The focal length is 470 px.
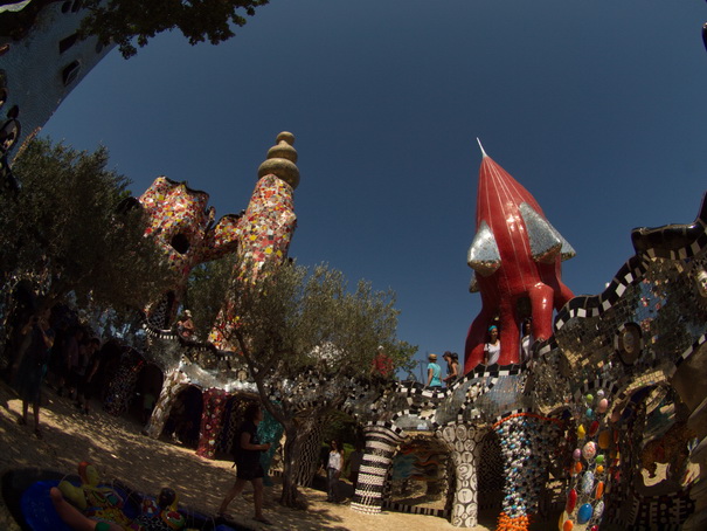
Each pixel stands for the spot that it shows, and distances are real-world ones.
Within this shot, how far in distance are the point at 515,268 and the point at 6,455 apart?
9410 millimetres

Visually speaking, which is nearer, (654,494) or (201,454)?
(654,494)

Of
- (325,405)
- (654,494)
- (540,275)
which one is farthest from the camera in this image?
(540,275)

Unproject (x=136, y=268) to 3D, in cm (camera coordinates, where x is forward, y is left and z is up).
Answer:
(809, 375, -5)

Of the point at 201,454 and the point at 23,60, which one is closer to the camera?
the point at 23,60

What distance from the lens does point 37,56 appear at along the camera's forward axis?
6.57m

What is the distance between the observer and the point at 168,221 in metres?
13.3

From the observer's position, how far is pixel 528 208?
1118 centimetres

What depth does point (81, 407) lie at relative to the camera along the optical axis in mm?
9258

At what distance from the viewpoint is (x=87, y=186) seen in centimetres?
787

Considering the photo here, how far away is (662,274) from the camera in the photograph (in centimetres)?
483

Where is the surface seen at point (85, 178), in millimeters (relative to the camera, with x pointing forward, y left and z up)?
(7926, 4517, 1469)

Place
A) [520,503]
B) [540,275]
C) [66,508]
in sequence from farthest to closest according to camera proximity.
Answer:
[540,275]
[520,503]
[66,508]

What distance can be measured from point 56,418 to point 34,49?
17.9 ft

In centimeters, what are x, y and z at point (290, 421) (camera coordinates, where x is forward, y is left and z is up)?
(791, 106, -263)

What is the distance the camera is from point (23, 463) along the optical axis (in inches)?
159

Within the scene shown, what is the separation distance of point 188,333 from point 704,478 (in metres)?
11.6

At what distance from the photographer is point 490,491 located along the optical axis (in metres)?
10.0

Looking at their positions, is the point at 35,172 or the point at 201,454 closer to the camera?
the point at 35,172

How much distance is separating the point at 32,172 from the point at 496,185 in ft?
32.6

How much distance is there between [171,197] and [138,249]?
5923mm

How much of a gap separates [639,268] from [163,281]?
7.73m

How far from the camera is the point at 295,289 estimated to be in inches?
337
